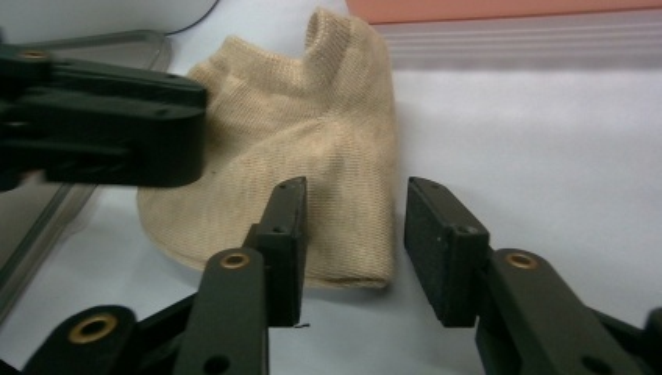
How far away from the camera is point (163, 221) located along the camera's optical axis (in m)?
0.118

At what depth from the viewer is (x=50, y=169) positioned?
0.080 meters

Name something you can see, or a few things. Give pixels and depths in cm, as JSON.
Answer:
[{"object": "sock", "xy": [313, 141], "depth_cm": 10.1}]

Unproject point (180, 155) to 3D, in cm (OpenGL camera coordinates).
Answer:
(-4.0, 0.9, -9.1)

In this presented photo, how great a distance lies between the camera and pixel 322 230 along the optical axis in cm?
9.5

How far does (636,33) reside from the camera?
0.126 meters

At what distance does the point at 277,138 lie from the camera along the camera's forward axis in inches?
4.10

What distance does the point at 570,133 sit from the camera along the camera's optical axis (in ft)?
0.370

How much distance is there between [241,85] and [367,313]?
8.0 centimetres

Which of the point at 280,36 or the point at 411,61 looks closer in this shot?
the point at 411,61

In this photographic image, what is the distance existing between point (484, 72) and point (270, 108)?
0.293ft

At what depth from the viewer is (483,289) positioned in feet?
0.223

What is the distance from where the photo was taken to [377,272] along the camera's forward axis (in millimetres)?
88

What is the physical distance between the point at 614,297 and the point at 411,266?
5.2 cm

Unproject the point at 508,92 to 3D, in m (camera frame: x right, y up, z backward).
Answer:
(0.068, 0.036, -0.128)

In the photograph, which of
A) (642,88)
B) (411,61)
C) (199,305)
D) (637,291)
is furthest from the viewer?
(411,61)

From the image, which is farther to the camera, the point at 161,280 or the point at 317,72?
the point at 161,280

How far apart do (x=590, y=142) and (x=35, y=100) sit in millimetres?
156
